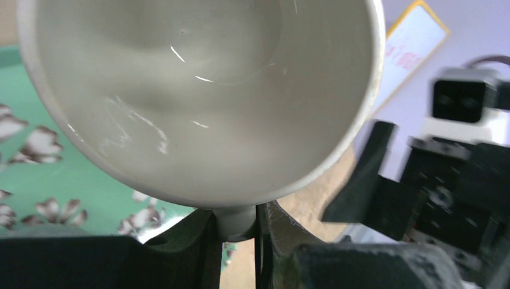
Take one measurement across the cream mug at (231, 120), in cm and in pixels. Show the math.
Physical span: about 9.5 cm
Endpoints: (55, 120), (364, 120)
Span in pixels = 364 - 55 = 309 px
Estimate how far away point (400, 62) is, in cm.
51.9
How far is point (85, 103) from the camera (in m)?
0.083
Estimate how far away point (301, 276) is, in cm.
3.1
